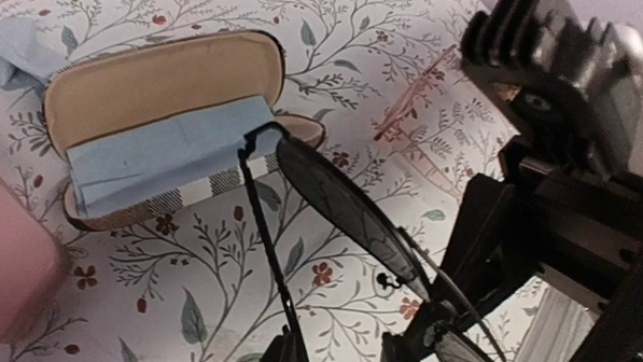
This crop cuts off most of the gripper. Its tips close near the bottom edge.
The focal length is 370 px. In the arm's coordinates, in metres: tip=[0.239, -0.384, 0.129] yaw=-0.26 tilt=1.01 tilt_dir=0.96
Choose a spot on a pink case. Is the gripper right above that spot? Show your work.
Pink case: at (31, 260)
Going straight down, the gripper lands at: (237, 339)
Gap right in the image ≈ -0.116 m
Gap up in the image ≈ 0.021 m
Image right, in the arm's axes = (cos(yaw), sin(yaw)) = (cos(-0.26), sin(-0.26)) = (0.966, -0.257)
Image up, in the arm's axes = (-sin(yaw), cos(yaw)) = (0.257, 0.966)
Move = gap right × image right + gap up × image up = -0.116 × (0.966, -0.257) + 0.021 × (0.257, 0.966) = (-0.107, 0.050) m
Target = tip + move = (0.239, -0.384) + (-0.107, 0.050) = (0.132, -0.334) m
Length of the move = √((-0.107)² + 0.050²) = 0.118 m
Lined up (within 0.02 m)? 0.118 ≥ 0.02, so no
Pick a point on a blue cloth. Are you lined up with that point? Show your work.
Blue cloth: at (120, 169)
Going straight down, the gripper lands at: (237, 339)
Gap right in the image ≈ -0.082 m
Gap up in the image ≈ 0.084 m
Image right, in the arm's axes = (cos(yaw), sin(yaw)) = (cos(-0.26), sin(-0.26)) = (0.966, -0.257)
Image up, in the arm's axes = (-sin(yaw), cos(yaw)) = (0.257, 0.966)
Move = gap right × image right + gap up × image up = -0.082 × (0.966, -0.257) + 0.084 × (0.257, 0.966) = (-0.058, 0.102) m
Target = tip + move = (0.239, -0.384) + (-0.058, 0.102) = (0.181, -0.282) m
Length of the move = √((-0.058)² + 0.102²) = 0.117 m
Lined up (within 0.02 m)? 0.117 ≥ 0.02, so no
